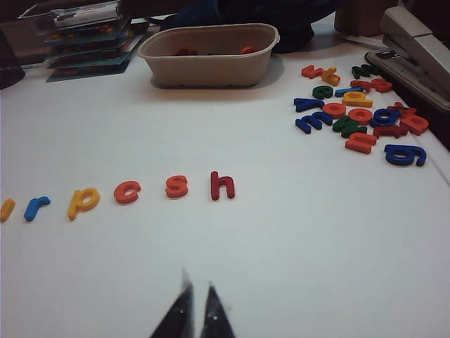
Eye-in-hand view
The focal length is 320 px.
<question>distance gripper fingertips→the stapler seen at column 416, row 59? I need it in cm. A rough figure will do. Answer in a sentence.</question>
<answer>The stapler seen at column 416, row 59 sits 37 cm from the gripper's fingertips.</answer>
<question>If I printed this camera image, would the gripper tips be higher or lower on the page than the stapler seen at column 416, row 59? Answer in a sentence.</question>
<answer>In the camera image, the gripper tips appear lower than the stapler seen at column 416, row 59.</answer>
